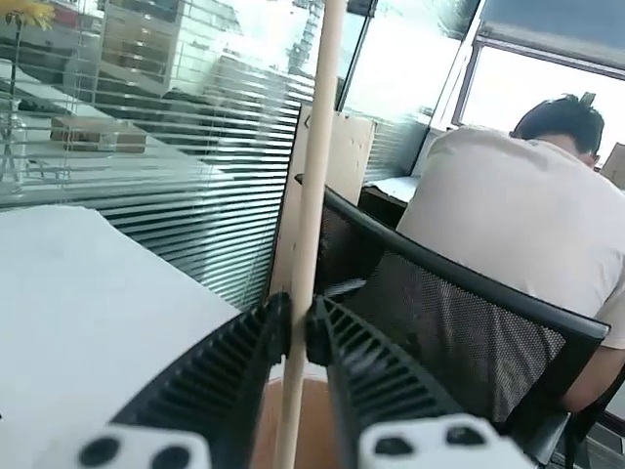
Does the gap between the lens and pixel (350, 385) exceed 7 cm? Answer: Yes
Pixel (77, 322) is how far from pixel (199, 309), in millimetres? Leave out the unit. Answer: 143
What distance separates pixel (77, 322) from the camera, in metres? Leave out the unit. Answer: 0.496
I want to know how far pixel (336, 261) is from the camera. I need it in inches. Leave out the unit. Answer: 31.1
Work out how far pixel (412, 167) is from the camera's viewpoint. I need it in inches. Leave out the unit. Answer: 86.3
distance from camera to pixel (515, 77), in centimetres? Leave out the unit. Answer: 221.8
